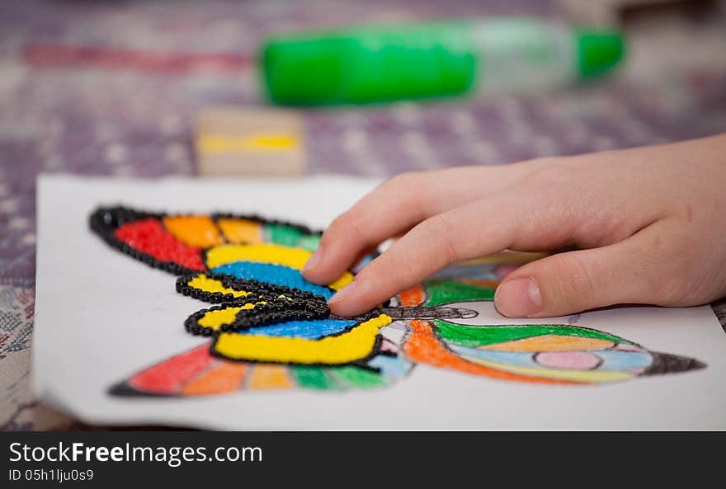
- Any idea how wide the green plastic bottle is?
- Approximately 1.0 in
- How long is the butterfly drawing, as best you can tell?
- Approximately 5.3 in
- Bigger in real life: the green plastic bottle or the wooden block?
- The green plastic bottle
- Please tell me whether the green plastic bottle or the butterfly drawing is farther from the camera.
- The green plastic bottle
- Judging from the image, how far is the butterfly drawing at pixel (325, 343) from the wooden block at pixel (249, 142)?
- Approximately 5.1 in
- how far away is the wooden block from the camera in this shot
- Approximately 14.8 in
